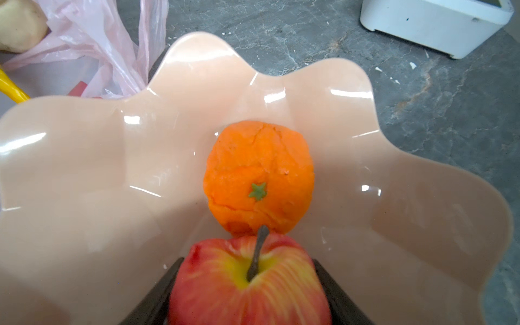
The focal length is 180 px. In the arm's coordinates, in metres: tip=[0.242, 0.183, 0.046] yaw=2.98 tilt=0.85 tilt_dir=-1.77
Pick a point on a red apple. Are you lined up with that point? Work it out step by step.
Red apple: at (247, 290)
Going straight down, the gripper lands at: (246, 266)
Offset right in the picture ≈ -0.001 m
Offset up in the picture ≈ -0.003 m
Picture right, in the arm's axes = (cos(yaw), sin(yaw)) = (cos(2.98), sin(2.98)) = (-0.987, 0.161)
Picture up, in the arm's axes = (-sin(yaw), cos(yaw)) = (-0.161, -0.987)
Move = offset right × picture right + offset up × picture up = -0.001 × (-0.987, 0.161) + (-0.003) × (-0.161, -0.987) = (0.001, 0.003) m
New position = tip + move = (0.242, 0.183) + (0.001, 0.003) = (0.243, 0.186) m
Distance to move = √(0.001² + 0.003²) = 0.003 m
Lined up (within 0.02 m)? 0.003 < 0.02, so yes
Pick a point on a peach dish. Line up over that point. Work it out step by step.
Peach dish: at (84, 168)
Going straight down, the gripper lands at: (246, 266)
Offset right in the picture ≈ -0.093 m
Offset up in the picture ≈ 0.048 m
Picture right, in the arm's axes = (cos(yaw), sin(yaw)) = (cos(2.98), sin(2.98)) = (-0.987, 0.161)
Picture up, in the arm's axes = (-sin(yaw), cos(yaw)) = (-0.161, -0.987)
Move = offset right × picture right + offset up × picture up = -0.093 × (-0.987, 0.161) + 0.048 × (-0.161, -0.987) = (0.084, -0.062) m
New position = tip + move = (0.242, 0.183) + (0.084, -0.062) = (0.326, 0.121) m
Distance to move = √(0.084² + (-0.062)²) = 0.104 m
Lined up to begin with (within 0.02 m)? 0.104 ≥ 0.02, so no
